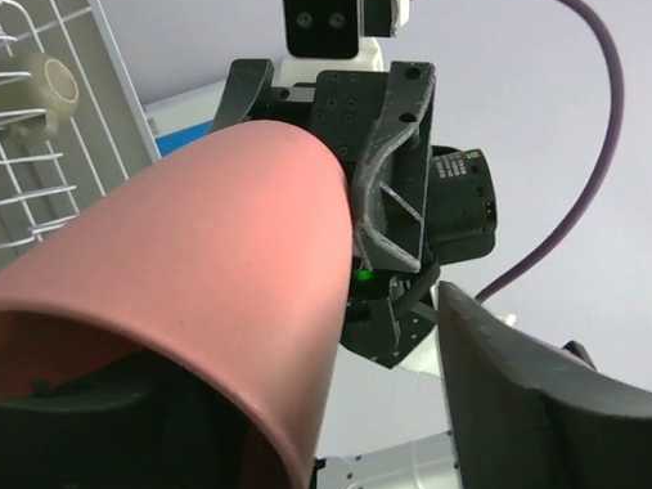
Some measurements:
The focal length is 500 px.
Along the viewing direction, how far away is the surface at 111,321? -> Around 2.8 in.
From the camera's point of view, which is nearer: the surface at 479,279 or the surface at 76,310? -> The surface at 76,310.
Along the viewing direction, how far away is the surface at 556,300? -> Around 30.7 in.
How far is the surface at 542,220 from where the picture was taken? -> Around 29.3 in.
which is deeper the surface at 256,327 or the surface at 103,28 -> The surface at 103,28.
Give an estimate of the distance between the surface at 479,279 and the surface at 76,310. -> Around 30.0 in.
